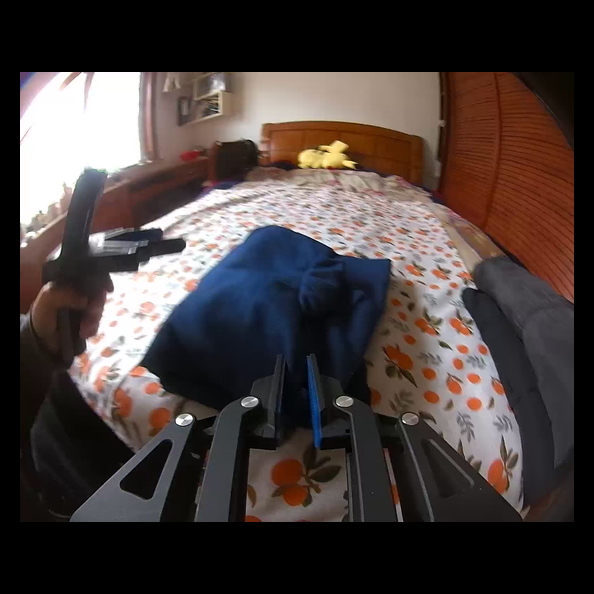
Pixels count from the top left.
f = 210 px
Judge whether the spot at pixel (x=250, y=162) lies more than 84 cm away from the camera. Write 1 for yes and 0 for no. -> 1
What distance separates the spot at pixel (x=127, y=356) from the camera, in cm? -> 22.4
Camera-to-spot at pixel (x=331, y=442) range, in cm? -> 6.3
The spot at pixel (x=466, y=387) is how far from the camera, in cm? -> 18.4
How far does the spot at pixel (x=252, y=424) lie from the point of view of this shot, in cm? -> 6.8
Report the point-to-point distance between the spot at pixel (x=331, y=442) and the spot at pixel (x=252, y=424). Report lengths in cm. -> 2.9
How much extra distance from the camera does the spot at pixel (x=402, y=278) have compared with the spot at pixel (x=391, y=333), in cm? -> 12.2
